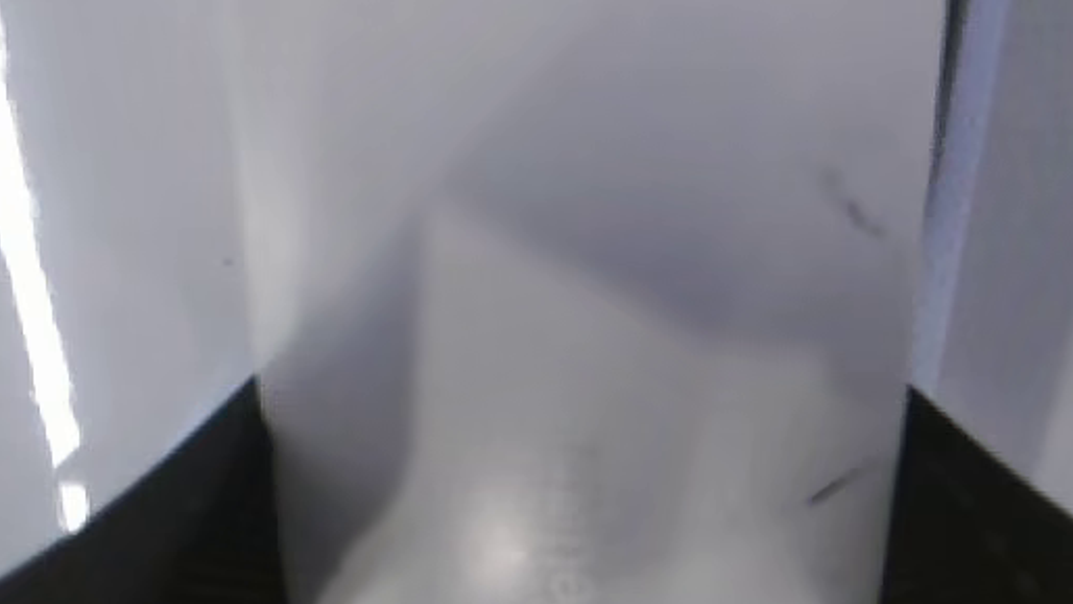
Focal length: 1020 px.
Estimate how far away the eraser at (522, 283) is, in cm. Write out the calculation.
Actual size ≈ 6.0 cm
Edges: (249, 283), (913, 283)
Size in the image = 913 - 249 = 664 px
Depth = focal length * actual size / size in the image = 1020 * 6.0 / 664 = 9.2 cm
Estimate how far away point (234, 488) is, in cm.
9.0
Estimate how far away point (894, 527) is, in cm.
9.7
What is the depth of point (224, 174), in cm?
12.4
